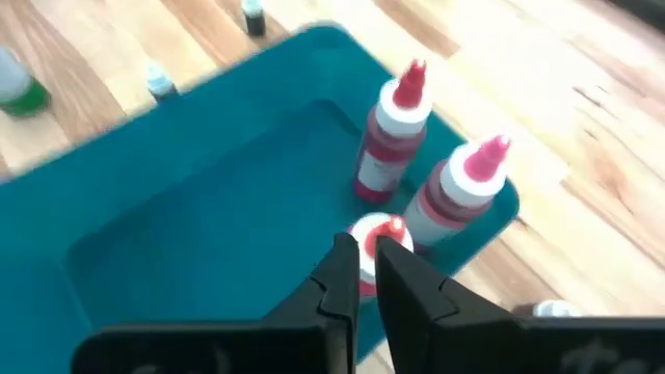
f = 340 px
The real-world width of the red bottle at <393, 138> is close to 0.03 m.
From where the picture was taken, the teal tray at <141, 219> is about 0.24 m away.
The photo places the red bottle at <393, 138> at a depth of 0.18 m.
